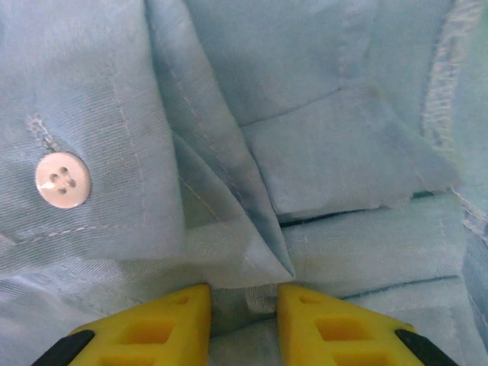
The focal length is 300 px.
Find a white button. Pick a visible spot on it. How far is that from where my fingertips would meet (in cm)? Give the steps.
Where the fingertips would meet: pixel (246, 299), depth: about 9.3 cm
White button: pixel (63, 180), depth: about 7.1 cm
Forward = object depth - fingertip depth = 7.1 - 9.3 = -2.2 cm
Right of the fingertips: about -4.3 cm
Down from the fingertips: about -3.7 cm
Distance = sqrt(forward^2 + right^2 + down^2) = sqrt((-2.2)^2 + (-4.3)^2 + (-3.7)^2) = 6.1 cm
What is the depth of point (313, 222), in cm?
8.8
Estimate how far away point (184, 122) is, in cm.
7.9
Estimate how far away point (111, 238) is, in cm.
7.6
